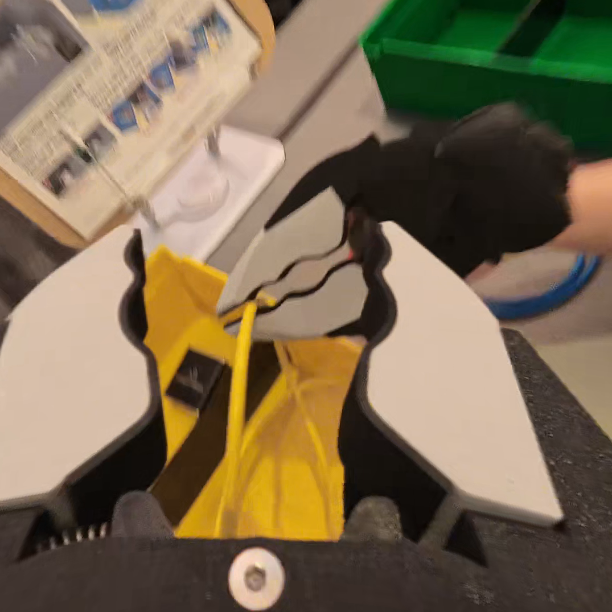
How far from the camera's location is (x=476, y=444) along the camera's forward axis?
73mm

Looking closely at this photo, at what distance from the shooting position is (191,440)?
0.382 m

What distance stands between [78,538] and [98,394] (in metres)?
0.020

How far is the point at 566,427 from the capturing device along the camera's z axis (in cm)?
7.8

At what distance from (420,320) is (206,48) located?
465mm

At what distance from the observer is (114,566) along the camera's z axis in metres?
0.052

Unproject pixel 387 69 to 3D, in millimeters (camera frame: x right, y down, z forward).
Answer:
(93, -276, 511)

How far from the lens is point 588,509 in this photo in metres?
0.068

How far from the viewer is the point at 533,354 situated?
9.0 centimetres

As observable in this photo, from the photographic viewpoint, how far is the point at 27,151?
1.231 ft

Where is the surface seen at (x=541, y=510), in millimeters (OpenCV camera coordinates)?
(30, 26, 67)

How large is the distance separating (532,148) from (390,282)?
67 mm

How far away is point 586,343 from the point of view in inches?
15.67

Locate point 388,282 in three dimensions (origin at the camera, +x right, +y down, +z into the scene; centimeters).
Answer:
(1.8, -0.6, 10.4)

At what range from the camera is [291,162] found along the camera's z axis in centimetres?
59.3

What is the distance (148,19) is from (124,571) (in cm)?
49.0
